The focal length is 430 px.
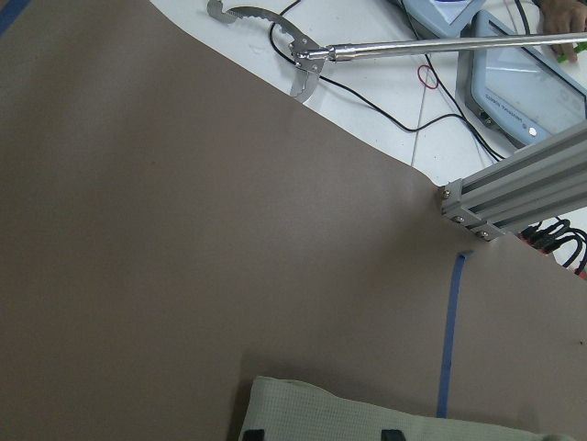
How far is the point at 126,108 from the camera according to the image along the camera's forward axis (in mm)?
291

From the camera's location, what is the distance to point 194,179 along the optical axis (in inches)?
11.77

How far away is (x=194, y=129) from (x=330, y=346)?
0.611 ft

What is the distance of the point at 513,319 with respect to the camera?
1.351 ft

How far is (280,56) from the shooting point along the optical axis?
514mm

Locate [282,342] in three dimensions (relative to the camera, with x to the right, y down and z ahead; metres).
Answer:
(-0.008, 0.082, 0.293)

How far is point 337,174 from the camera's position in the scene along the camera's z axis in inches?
14.26

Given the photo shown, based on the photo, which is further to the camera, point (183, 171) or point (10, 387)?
point (183, 171)

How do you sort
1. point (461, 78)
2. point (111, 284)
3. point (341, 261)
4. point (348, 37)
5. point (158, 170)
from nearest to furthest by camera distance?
point (111, 284) < point (158, 170) < point (341, 261) < point (348, 37) < point (461, 78)

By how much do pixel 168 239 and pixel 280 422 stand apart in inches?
5.27

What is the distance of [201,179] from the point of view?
301mm

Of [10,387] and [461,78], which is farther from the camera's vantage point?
[461,78]

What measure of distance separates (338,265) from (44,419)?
0.21 m

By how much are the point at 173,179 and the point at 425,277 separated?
0.23 metres

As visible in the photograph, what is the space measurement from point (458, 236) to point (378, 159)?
107mm

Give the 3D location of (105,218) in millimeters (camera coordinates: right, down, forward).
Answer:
(-116, -3, 263)

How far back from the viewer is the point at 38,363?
224 millimetres

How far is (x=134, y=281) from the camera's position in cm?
26.0

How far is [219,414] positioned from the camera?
0.849 ft

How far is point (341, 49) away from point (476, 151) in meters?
0.27

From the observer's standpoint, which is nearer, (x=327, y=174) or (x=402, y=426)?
(x=402, y=426)

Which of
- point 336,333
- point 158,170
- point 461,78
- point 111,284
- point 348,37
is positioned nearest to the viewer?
point 111,284

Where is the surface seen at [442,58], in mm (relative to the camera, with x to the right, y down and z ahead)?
(237, -263, 681)
